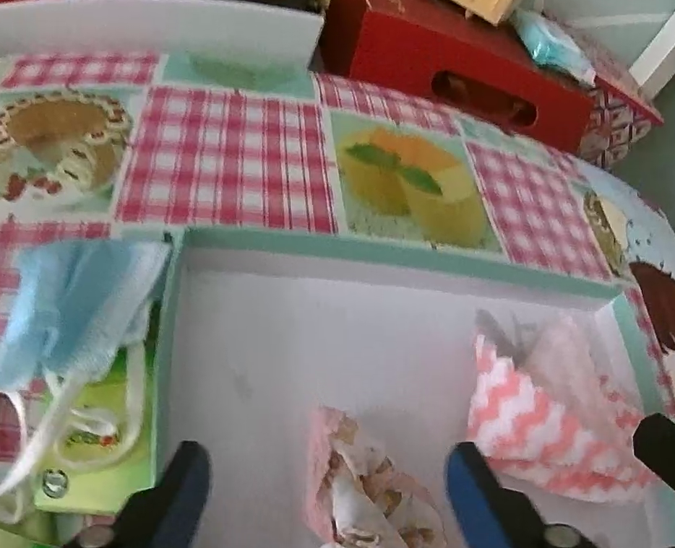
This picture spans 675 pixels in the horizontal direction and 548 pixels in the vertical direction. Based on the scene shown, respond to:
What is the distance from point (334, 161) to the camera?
285 mm

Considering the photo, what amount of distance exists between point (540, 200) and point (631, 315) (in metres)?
0.129

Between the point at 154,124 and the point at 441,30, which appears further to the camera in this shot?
the point at 441,30

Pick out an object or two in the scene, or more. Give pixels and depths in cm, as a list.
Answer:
- crumpled pink floral cloth (363,541): 13.2 cm
- blue mask (74,310): 13.8 cm
- counter (226,158): 25.8 cm

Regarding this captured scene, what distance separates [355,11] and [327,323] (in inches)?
13.94

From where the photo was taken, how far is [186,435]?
16.2 cm

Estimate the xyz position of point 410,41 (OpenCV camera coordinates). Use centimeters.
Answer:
(7.5, -24.1, 40.8)

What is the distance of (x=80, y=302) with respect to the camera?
0.471ft

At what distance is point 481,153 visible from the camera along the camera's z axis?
1.159ft

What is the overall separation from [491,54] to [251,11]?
26.3 cm

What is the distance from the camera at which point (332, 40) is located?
44.6 cm

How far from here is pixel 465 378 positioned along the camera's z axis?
0.221m

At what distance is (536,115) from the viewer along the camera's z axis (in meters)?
0.489

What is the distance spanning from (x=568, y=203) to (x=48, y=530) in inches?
17.13

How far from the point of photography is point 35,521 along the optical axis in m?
0.114

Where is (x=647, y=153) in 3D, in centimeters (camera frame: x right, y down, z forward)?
(73.5, -31.7, 84.8)

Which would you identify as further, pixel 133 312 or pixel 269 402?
pixel 269 402

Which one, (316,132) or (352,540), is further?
(316,132)
